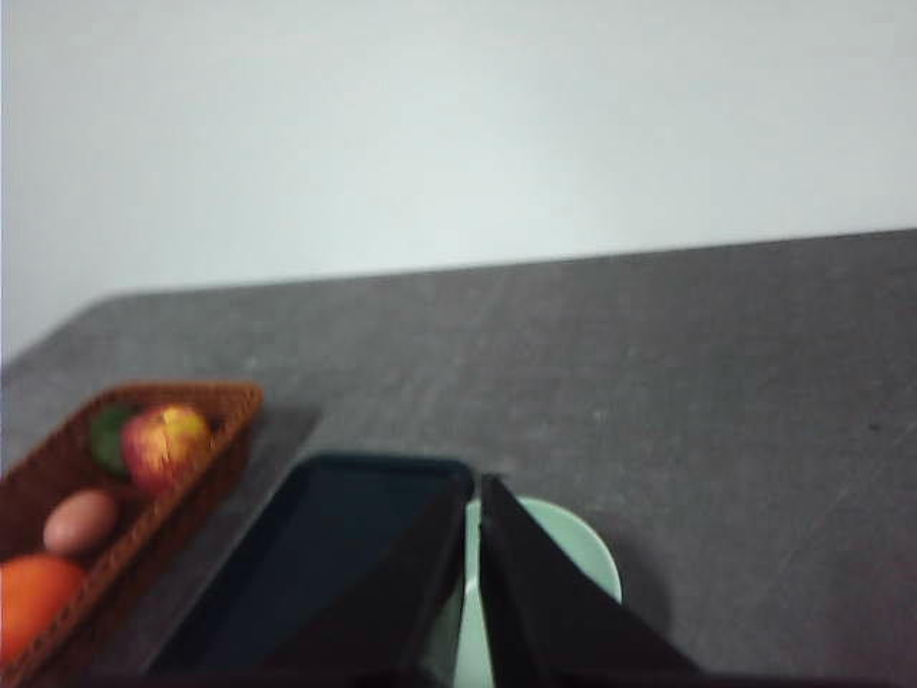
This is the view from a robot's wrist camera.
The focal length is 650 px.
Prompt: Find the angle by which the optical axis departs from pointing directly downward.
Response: about 59°

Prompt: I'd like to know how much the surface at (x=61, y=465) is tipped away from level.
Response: about 86°

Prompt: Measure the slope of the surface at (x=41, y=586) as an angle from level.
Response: about 28°

